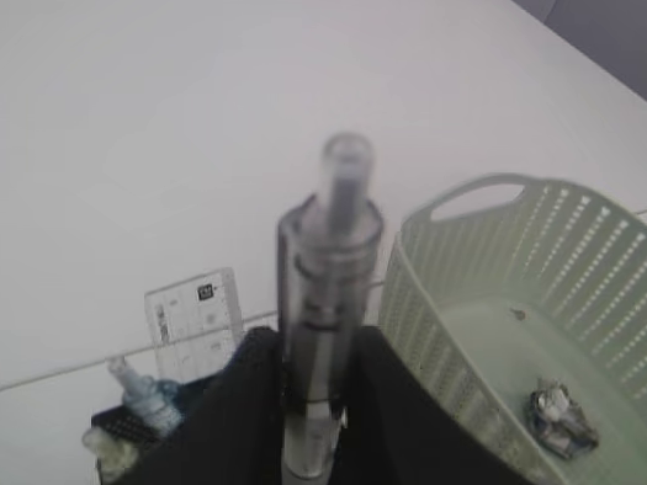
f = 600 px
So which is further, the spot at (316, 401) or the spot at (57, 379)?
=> The spot at (57, 379)
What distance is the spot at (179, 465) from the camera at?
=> Around 74 mm
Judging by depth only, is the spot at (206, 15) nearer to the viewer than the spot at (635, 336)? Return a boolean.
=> False
